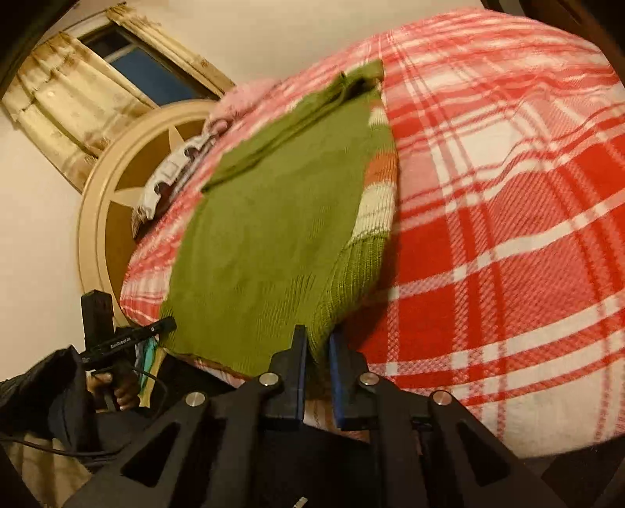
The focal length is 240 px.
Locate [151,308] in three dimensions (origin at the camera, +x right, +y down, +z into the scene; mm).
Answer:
(-372, 89, 449)

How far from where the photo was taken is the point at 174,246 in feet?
1.515

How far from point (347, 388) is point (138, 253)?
1165 millimetres

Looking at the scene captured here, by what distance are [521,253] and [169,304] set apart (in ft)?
1.384

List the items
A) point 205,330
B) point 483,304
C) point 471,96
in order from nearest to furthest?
point 483,304
point 471,96
point 205,330

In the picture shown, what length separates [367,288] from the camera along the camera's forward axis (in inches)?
4.54

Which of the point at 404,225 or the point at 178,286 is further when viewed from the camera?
the point at 178,286

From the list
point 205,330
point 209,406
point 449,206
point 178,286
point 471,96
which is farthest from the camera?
point 178,286

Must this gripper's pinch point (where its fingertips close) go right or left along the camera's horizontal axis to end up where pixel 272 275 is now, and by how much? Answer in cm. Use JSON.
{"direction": "left", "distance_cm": 3.6}

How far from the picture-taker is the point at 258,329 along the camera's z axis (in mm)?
182

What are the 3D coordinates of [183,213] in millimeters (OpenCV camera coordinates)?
(-362, -151, 574)

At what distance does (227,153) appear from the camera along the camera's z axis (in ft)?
1.753

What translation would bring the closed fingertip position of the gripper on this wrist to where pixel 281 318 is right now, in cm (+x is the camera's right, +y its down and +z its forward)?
(-2.6, -0.1, 4.0)

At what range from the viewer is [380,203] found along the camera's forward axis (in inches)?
5.30

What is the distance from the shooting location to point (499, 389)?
6.4cm

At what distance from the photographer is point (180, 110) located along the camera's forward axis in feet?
3.951

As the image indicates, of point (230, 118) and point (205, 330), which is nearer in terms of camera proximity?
point (205, 330)

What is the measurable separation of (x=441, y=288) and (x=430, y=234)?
0.106ft

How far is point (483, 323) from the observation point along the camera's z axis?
0.080 meters

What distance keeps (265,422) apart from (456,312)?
0.088 meters

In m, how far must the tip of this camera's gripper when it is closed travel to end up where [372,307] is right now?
0.034

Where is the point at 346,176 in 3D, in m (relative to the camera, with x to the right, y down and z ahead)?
(0.025, -0.075, 0.183)

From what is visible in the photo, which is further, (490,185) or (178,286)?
(178,286)

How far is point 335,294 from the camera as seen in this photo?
0.113 meters

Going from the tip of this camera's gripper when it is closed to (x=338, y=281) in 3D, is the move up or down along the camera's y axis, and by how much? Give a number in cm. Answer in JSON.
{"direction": "up", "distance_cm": 3.1}

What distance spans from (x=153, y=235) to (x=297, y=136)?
764mm

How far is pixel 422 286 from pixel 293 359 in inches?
2.73
